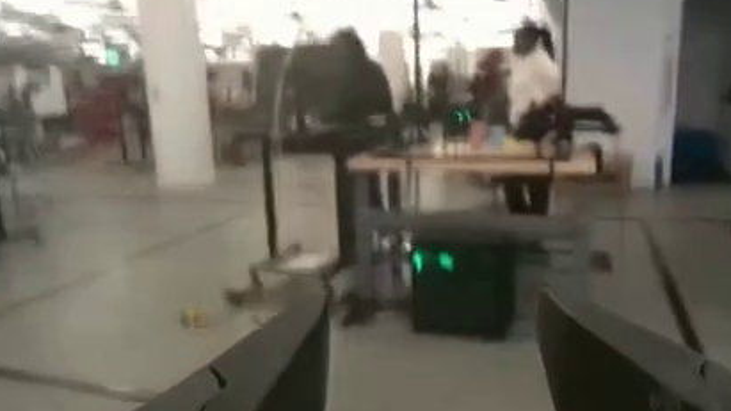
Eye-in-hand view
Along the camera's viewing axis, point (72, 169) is 5.86 m out.
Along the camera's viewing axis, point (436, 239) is 2.83 m out.
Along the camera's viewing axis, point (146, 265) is 4.09 m out.
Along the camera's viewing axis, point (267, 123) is 3.41 m out.
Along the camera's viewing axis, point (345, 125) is 3.19 m out.
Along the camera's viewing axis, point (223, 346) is 2.84 m out.
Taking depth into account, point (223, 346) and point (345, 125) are 1.32 m apart.
